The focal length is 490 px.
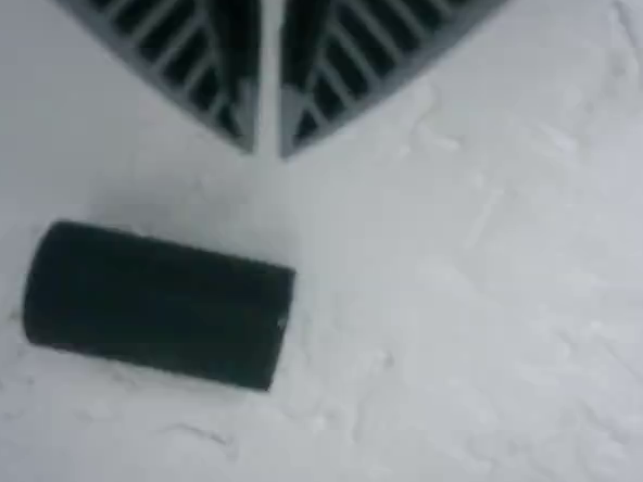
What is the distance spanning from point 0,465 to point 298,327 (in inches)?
3.88

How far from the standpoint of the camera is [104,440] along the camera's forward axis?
150 millimetres

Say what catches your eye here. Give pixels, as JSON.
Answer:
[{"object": "sleeve", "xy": [158, 305]}]

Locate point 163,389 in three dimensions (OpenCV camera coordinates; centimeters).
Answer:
(-4.9, 4.5, 15.3)

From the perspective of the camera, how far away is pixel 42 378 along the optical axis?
15.6cm

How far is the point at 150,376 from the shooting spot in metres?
0.15

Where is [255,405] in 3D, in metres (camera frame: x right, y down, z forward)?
(-0.020, 0.050, 0.151)

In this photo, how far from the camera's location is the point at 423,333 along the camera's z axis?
0.502ft

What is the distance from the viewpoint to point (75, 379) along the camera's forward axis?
155 millimetres

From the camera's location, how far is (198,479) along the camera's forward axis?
14.5 cm

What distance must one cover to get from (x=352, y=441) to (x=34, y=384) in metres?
0.10

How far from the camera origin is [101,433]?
0.494ft

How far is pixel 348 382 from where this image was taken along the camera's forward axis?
151 millimetres

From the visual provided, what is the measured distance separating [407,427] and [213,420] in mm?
58

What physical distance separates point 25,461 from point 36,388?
0.070 feet
